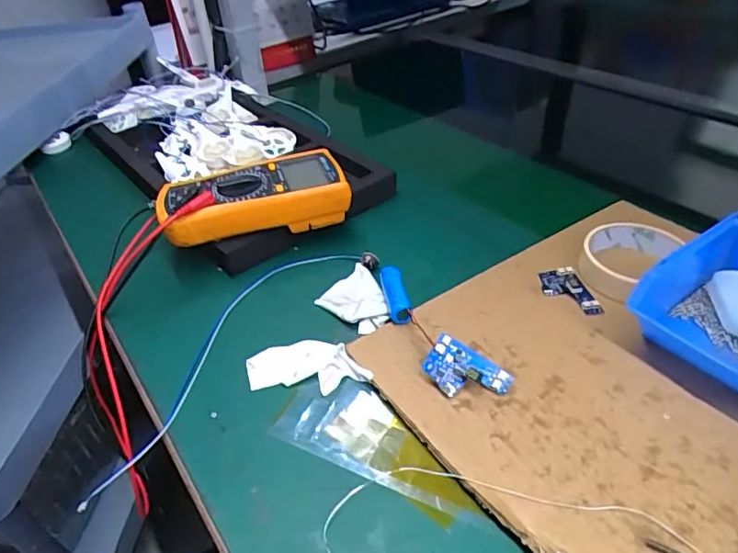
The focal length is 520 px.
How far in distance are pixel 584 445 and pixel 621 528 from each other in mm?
53

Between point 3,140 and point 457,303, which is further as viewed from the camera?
point 3,140

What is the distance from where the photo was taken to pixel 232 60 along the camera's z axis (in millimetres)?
764

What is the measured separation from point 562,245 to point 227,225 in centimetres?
31.2

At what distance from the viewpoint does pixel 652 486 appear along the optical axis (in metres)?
0.315

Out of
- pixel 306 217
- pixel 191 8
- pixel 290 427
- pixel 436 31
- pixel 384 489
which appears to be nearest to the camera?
pixel 384 489

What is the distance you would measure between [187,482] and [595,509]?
255 millimetres

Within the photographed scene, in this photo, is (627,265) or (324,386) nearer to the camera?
(324,386)

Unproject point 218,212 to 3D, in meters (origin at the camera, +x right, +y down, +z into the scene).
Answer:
(-0.138, -0.058, 0.466)

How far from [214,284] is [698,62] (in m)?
1.308

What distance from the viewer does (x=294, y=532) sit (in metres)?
0.310

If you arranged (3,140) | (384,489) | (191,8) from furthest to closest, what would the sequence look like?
(191,8) > (3,140) > (384,489)

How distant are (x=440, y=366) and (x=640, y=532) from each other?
14.9 centimetres

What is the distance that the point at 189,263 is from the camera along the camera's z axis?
0.499 m

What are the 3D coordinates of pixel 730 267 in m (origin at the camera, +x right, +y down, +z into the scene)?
(0.287, -0.007, 0.424)

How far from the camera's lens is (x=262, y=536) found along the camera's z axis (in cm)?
30.9

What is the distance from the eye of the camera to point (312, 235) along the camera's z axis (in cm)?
51.6

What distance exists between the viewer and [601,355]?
1.296 ft

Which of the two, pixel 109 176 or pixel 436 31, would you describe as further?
pixel 436 31

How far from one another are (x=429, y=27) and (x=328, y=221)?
2.821ft

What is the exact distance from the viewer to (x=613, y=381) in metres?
0.374

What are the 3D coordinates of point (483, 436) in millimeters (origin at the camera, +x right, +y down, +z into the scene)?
(75, 106, 345)

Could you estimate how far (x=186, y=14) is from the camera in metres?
0.791
